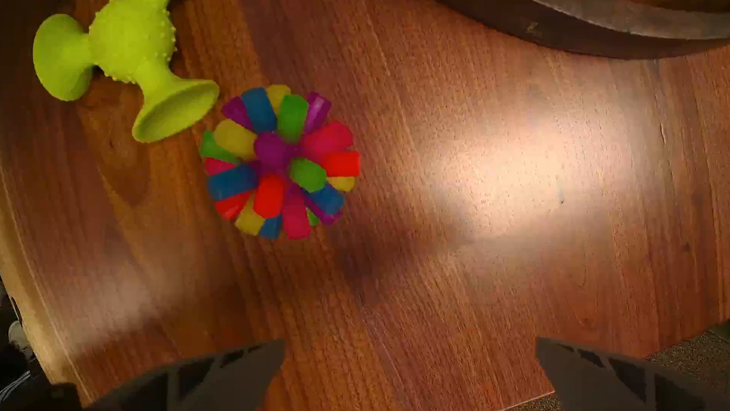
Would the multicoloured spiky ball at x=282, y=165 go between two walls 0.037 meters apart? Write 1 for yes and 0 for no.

0

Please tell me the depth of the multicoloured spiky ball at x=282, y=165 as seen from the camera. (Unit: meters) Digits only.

0.154

